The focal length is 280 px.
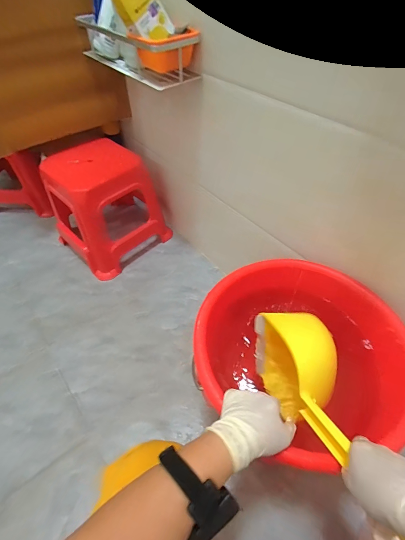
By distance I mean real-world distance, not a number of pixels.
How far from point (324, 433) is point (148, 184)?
0.84 m

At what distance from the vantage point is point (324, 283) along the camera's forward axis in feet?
1.87

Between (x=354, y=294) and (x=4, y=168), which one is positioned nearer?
(x=354, y=294)

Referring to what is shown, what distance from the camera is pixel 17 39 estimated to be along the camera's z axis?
74.8 centimetres

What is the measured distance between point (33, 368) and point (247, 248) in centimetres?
73.3

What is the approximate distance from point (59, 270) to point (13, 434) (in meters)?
0.54

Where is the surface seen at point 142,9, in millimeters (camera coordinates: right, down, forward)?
(-118, -507, 548)

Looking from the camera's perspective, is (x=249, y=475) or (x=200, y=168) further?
(x=200, y=168)

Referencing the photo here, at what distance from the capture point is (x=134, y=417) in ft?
2.45

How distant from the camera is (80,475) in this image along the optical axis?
2.191ft

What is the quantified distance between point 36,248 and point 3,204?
1.089ft

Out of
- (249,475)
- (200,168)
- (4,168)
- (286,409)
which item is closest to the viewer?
(286,409)

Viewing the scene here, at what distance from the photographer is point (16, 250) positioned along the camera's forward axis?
110.6 centimetres

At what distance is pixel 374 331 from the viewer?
51.2cm

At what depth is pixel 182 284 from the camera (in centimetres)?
101.6

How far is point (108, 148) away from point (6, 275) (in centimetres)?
59.8

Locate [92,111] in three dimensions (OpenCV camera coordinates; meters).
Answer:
(-0.381, -0.550, 0.977)

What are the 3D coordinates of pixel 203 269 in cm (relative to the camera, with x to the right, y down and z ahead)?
(0.5, -0.2, 105.3)

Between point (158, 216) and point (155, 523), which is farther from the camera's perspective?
point (158, 216)

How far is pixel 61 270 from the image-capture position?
1051 mm

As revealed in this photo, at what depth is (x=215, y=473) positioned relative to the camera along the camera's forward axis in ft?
0.99

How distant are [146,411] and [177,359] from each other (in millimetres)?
157

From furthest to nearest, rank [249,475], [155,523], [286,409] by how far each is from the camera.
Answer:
1. [249,475]
2. [286,409]
3. [155,523]
